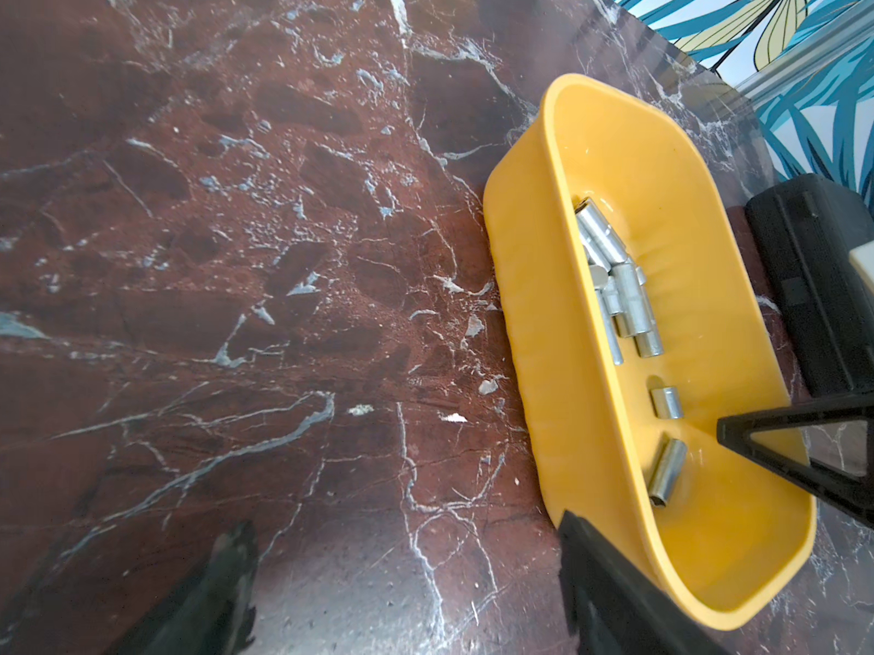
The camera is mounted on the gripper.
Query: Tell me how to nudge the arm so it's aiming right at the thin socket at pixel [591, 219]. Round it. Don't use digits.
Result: right: thirteen centimetres / up: three centimetres
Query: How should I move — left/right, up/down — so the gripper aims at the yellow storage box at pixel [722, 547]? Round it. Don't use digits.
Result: right: seventeen centimetres / down: ten centimetres
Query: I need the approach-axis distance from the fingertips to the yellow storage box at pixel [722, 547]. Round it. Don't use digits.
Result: six centimetres
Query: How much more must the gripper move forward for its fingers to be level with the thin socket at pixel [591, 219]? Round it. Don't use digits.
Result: nineteen centimetres
